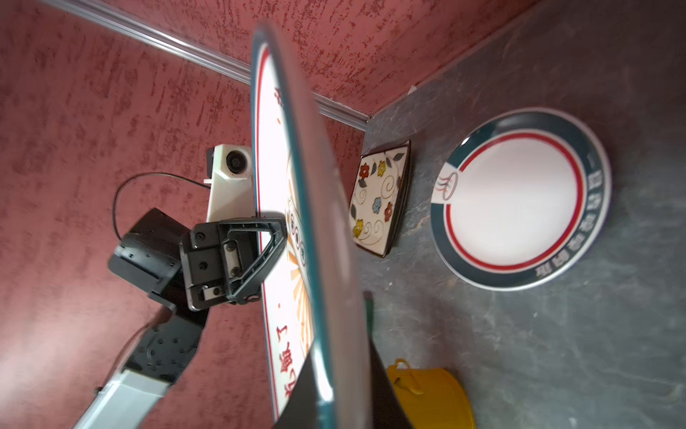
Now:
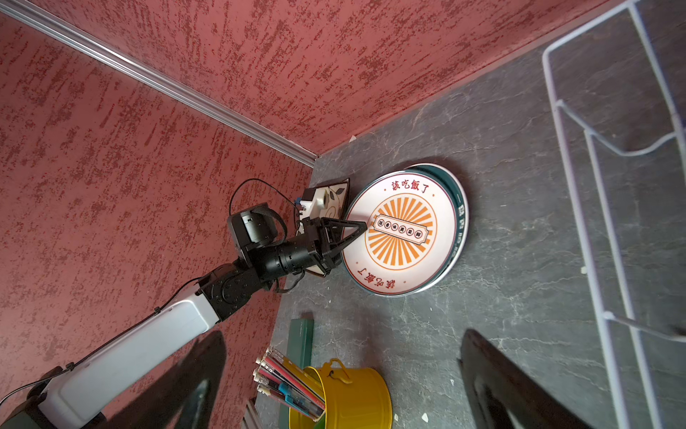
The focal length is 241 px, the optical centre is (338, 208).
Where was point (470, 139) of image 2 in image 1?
[614, 60]
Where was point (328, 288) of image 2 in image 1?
[388, 268]
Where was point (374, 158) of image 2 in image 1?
[443, 111]
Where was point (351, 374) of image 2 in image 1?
[421, 379]
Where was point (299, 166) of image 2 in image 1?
[349, 130]
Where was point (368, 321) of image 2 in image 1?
[440, 314]
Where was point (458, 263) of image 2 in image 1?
[586, 256]
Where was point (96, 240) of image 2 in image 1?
hidden
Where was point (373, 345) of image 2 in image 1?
[447, 344]
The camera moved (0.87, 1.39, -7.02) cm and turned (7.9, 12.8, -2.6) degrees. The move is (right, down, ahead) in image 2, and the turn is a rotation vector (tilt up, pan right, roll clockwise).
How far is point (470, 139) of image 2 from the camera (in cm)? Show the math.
In image 1: (614, 60)
Lens distortion: small, but non-square pixels can throw off triangulation
Depth by eye ≈ 36.9 cm
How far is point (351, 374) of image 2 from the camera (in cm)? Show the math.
In image 1: (421, 379)
Lens distortion: small, but non-square pixels can throw off triangulation
Depth by eye ≈ 34.2 cm
